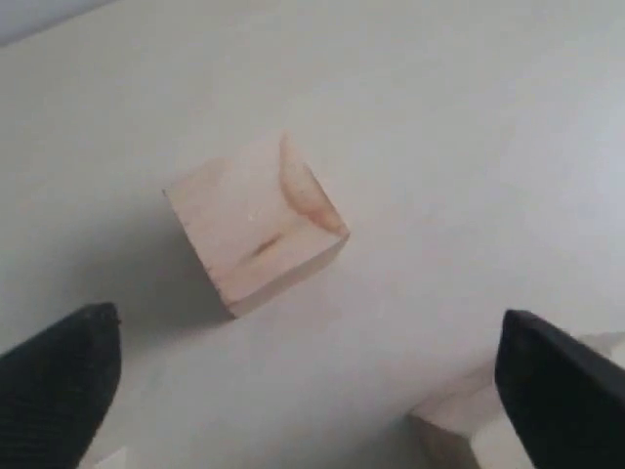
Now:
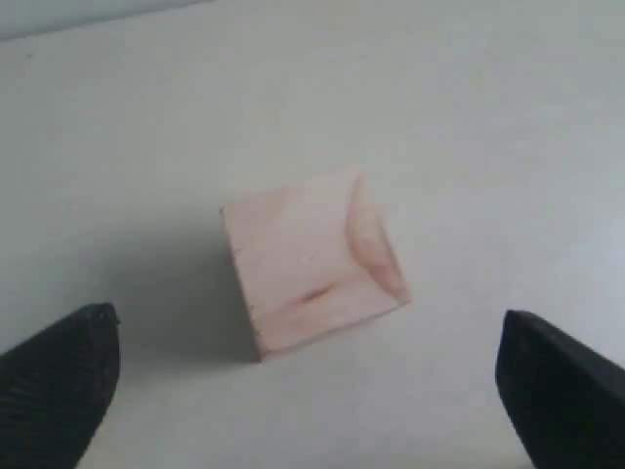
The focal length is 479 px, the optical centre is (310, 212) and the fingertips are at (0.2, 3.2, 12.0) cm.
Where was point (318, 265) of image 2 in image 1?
[262, 221]
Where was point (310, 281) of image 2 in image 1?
[257, 236]
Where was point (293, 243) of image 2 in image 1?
[235, 206]
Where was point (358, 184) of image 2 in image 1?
[285, 142]
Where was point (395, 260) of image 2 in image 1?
[330, 202]
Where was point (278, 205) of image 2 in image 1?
[215, 176]
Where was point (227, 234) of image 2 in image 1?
[175, 212]
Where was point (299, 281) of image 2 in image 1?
[248, 238]
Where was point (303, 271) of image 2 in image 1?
[249, 228]
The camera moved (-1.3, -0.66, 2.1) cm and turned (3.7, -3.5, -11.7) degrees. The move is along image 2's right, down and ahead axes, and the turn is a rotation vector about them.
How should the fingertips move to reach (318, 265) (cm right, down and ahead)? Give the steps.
In image 1: (262, 221)
Lens distortion: small
Corrected for the turn = (262, 221) rotated by (-3.7, 3.5, 11.7) degrees = (287, 245)
Parallax in x = 287 - 318 = -31 px
Pixels from centre = 287 - 310 = -23 px
Depth = (focal length · move right - pixels from centre · move ahead) / parallax = (479 · (-1.3) - (-23) · 2.1) / (-31) = (-622.7 - (-48.3)) / (-31) = -574.4 / (-31) = 18.5 cm
Right of the camera = (x - centre x) · depth / focal length = (318 - 310) · 18.5 / 479 = 0.3 cm
Down from the camera = (y - centre y) · depth / focal length = (265 - 212) · 18.5 / 479 = 2.0 cm
From the fingertips = (right, down, depth) - fingertips = (0.3, 2.0, 18.5) - (0.2, 3.2, 12.0) = (0.1, -1.2, 6.5) cm
Between the fingers? no
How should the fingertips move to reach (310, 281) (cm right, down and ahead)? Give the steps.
In image 1: (257, 236)
Lens distortion: small
Corrected for the turn = (257, 236) rotated by (-3.7, 3.5, 11.7) degrees = (279, 258)
Parallax in x = 279 - 310 = -31 px
Pixels from centre = 279 - 310 = -31 px
Depth = (focal length · move right - pixels from centre · move ahead) / parallax = (479 · (-1.3) - (-31) · 2.1) / (-31) = (-622.7 - (-65.1)) / (-31) = -557.6 / (-31) = 18.0 cm
Right of the camera = (x - centre x) · depth / focal length = (310 - 310) · 18.0 / 479 = 0.0 cm
Down from the camera = (y - centre y) · depth / focal length = (281 - 212) · 18.0 / 479 = 2.6 cm
From the fingertips = (right, down, depth) - fingertips = (0.0, 2.6, 18.0) - (0.2, 3.2, 12.0) = (-0.2, -0.6, 6.0) cm
Between the fingers? no
